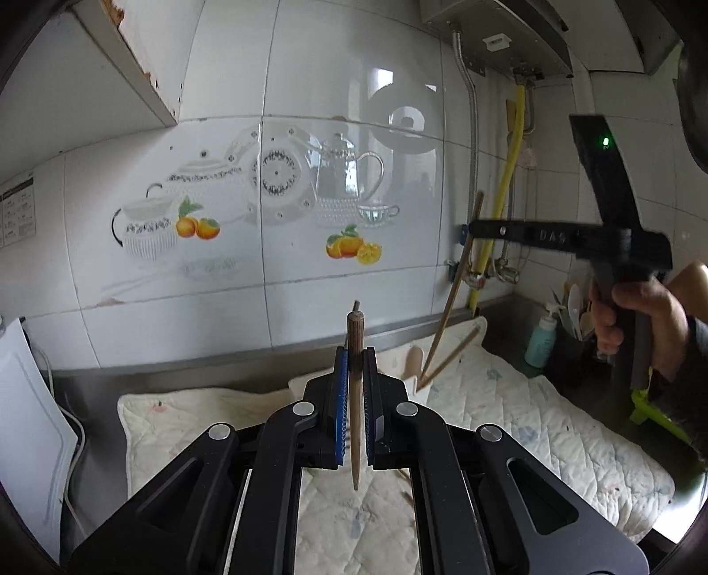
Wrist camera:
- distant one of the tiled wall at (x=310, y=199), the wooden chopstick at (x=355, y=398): The tiled wall
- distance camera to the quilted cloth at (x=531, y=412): 39.6 cm
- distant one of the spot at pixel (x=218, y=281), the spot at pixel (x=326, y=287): The spot at pixel (x=326, y=287)
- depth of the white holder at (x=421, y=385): 35.5 cm
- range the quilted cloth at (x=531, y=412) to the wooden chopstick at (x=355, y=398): 46.5 cm
